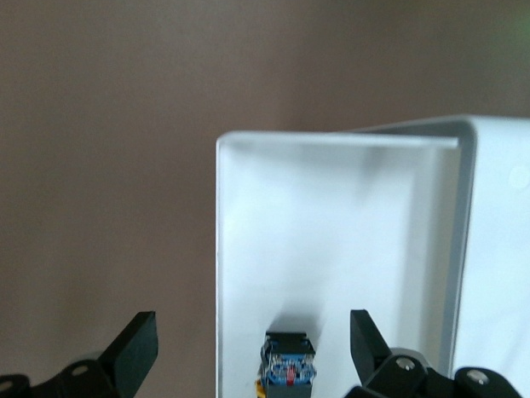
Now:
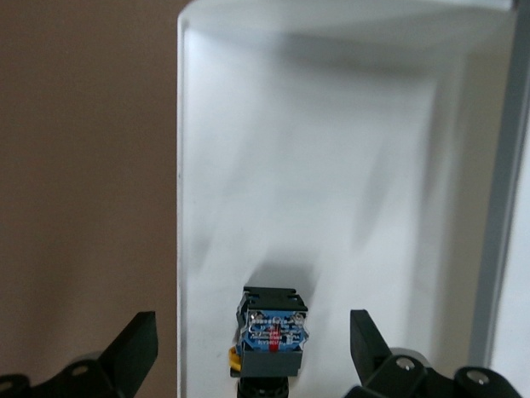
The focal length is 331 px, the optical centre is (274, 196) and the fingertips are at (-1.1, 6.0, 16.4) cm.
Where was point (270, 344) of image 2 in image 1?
[287, 379]
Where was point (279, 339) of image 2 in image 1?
[294, 376]
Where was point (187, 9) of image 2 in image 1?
[224, 136]
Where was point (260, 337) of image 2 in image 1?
[279, 374]
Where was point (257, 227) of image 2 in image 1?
[276, 287]
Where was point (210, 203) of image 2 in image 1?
[240, 270]
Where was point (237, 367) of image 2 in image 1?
[262, 397]
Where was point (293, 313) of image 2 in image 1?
[304, 355]
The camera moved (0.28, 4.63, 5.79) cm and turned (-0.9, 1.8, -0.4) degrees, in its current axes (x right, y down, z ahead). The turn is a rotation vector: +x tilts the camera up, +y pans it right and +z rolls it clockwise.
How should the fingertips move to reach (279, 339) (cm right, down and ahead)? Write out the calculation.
Same point in image 1: (294, 376)
Lens distortion: small
With the camera's turn undone = (294, 376) rotated by (0.9, -1.8, 0.4) degrees = (282, 369)
Parallax in y = 369 - 339 = 30 px
Pixels from centre = 369 - 196 = 173 px
Depth = (focal length * move down - pixels from centre * move ahead) / parallax = (331 * 4.63 - 173 * 5.79) / 30 = (1532.53 - 1001.67) / 30 = 530.86 / 30 = 17.7 cm
Right of the camera = (x - centre x) * depth / focal length = (279 - 274) * 17.7 / 331 = 0.3 cm
Down from the camera = (y - centre y) * depth / focal length = (339 - 196) * 17.7 / 331 = 7.6 cm
From the fingertips = (right, down, depth) - fingertips = (0.3, 7.6, 17.7) - (-1.1, 6.0, 16.4) = (1.4, 1.6, 1.3) cm
Between the fingers? no
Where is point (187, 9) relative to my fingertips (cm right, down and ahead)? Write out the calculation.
Same point in image 1: (224, 136)
Lens distortion: small
With the camera's turn undone = (224, 136) rotated by (0.9, -1.8, 0.4) degrees = (214, 130)
Parallax in y = 130 - 9 = 121 px
Pixels from centre = 130 - 196 = -66 px
Depth = (focal length * move down - pixels from centre * move ahead) / parallax = (331 * 4.63 - (-66) * 5.79) / 121 = (1532.53 - (-382.14)) / 121 = 1914.67 / 121 = 15.8 cm
Right of the camera = (x - centre x) * depth / focal length = (187 - 274) * 15.8 / 331 = -4.2 cm
Down from the camera = (y - centre y) * depth / focal length = (9 - 196) * 15.8 / 331 = -8.9 cm
From the fingertips = (right, down, depth) - fingertips = (-4.2, -8.9, 15.8) - (-1.1, 6.0, 16.4) = (-3.1, -14.9, -0.6) cm
Between the fingers? no
